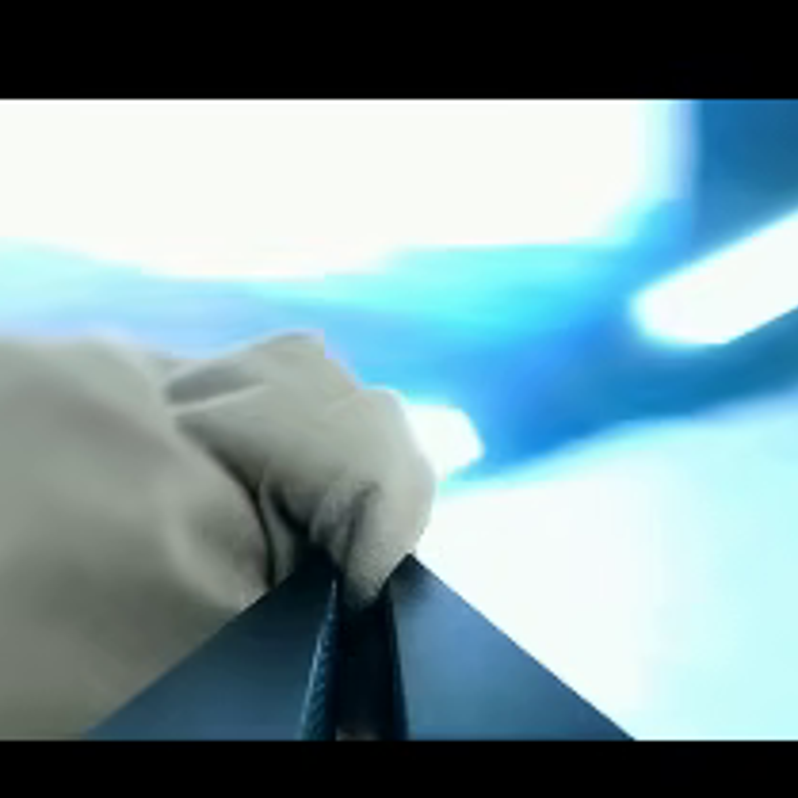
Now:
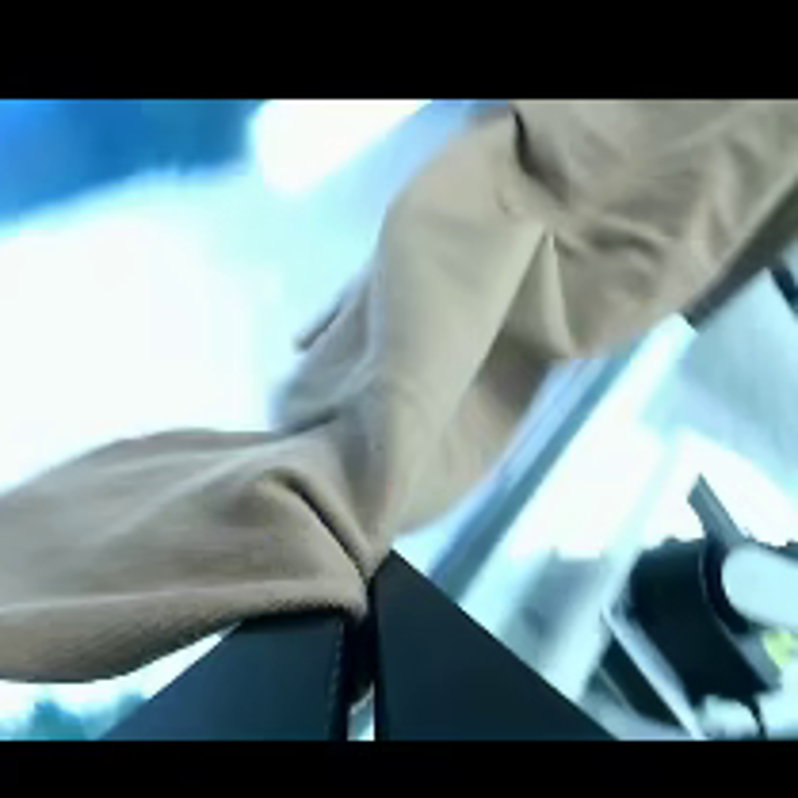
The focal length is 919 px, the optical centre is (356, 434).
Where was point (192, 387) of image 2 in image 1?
[730, 656]
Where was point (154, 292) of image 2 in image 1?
[692, 545]
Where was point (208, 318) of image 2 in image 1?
[747, 577]
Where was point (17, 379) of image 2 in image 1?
[553, 636]
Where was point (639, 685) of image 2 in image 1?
out of view
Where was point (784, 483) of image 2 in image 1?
out of view
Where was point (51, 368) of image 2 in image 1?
[587, 626]
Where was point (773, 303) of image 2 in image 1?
out of view
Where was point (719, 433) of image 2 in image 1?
out of view
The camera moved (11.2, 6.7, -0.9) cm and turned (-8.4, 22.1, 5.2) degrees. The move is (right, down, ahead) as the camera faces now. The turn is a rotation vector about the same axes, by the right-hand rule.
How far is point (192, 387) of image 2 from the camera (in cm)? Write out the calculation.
Match in image 1: (730, 656)
Lens distortion: small
With the camera's turn undone = (730, 656) rotated by (8.4, -22.1, -5.2) degrees = (364, 489)
Parallax in x = 364 − 192 = 172 px
Pixels from centre = 364 − 356 = 8 px
Depth = (focal length × move right − pixels from centre × move ahead) ÷ parallax = (919 × 11.2 − 8 × (-0.9)) ÷ 172 = (10292.8 − (-7.2)) ÷ 172 = 10300 ÷ 172 = 59.9 cm
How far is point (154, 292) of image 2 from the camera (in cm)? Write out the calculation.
Match in image 1: (692, 545)
Lens distortion: small
With the camera's turn undone = (692, 545) rotated by (8.4, -22.1, -5.2) degrees = (325, 392)
Parallax in x = 325 − 154 = 171 px
Pixels from centre = 325 − 356 = -31 px
Depth = (focal length × move right − pixels from centre × move ahead) ÷ parallax = (919 × 11.2 − (-31) × (-0.9)) ÷ 171 = (10292.8 − 27.9) ÷ 171 = 10264.9 ÷ 171 = 60.0 cm
